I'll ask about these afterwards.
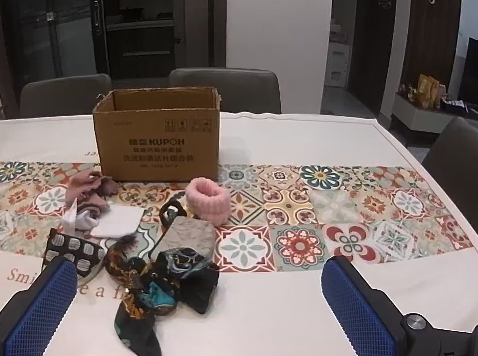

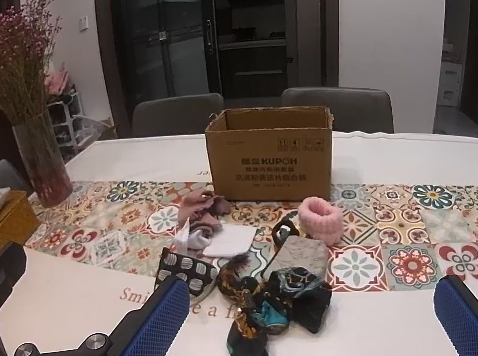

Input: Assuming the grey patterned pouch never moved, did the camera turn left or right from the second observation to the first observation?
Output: right
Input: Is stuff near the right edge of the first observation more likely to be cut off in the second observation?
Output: yes
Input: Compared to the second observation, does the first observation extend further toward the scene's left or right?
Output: right
